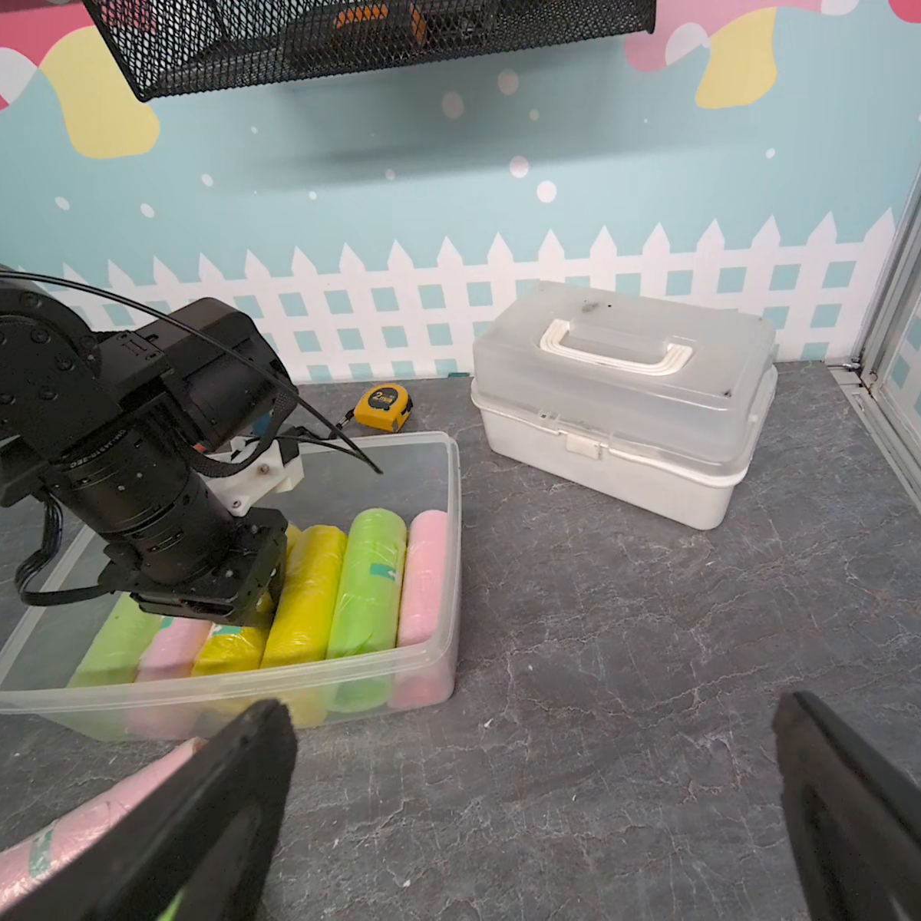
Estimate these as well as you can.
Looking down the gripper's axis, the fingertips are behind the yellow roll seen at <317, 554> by 11in.
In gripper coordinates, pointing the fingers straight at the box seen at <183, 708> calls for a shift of 9in to the left and 8in down.
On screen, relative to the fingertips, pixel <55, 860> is lower.
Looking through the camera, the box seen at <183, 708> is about 13in away.
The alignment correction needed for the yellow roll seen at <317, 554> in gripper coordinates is 7in to the left and 7in down.
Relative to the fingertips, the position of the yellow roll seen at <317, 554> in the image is higher.
